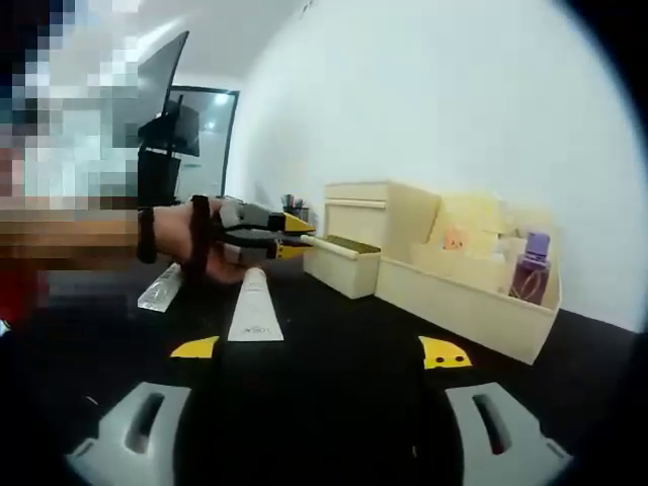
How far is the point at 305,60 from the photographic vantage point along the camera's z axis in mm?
786

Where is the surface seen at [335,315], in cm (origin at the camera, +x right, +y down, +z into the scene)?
(1.4, 7.5, 21.1)

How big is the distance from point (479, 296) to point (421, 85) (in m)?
0.470

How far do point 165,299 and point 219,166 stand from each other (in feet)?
8.068

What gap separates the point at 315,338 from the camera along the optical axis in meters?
0.167

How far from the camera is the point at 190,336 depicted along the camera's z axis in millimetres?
139

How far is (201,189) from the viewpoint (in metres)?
2.166

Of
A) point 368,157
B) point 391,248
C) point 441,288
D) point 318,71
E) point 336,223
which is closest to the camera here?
point 441,288

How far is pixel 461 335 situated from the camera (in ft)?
0.538

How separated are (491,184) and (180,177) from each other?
264.6cm

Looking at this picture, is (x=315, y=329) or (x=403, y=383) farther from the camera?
(x=315, y=329)

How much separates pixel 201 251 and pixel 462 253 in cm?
30.1

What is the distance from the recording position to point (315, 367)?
0.430 ft

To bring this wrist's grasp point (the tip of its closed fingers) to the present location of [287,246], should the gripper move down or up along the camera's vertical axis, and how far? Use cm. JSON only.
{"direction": "up", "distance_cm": 5.0}

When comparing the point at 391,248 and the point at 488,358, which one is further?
the point at 391,248

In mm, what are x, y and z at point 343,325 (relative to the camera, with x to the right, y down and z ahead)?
(21, 79, 192)

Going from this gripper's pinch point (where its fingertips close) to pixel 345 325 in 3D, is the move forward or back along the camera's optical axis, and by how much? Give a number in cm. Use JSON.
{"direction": "forward", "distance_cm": 6.4}

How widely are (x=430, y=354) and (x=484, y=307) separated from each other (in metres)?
0.113

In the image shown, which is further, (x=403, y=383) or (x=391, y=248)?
(x=391, y=248)

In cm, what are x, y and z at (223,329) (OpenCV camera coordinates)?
(-8.5, 7.5, 16.0)

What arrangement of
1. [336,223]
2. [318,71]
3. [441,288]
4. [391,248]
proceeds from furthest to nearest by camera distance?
[318,71], [336,223], [391,248], [441,288]

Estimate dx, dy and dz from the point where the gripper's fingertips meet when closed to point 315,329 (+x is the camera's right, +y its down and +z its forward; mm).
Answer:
(-17, 23, 53)

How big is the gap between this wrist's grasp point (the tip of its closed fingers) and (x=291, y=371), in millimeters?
45

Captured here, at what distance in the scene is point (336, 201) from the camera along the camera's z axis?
0.327 m

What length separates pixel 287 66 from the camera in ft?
3.147

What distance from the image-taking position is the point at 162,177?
86.7 centimetres

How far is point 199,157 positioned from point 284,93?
5.366 feet
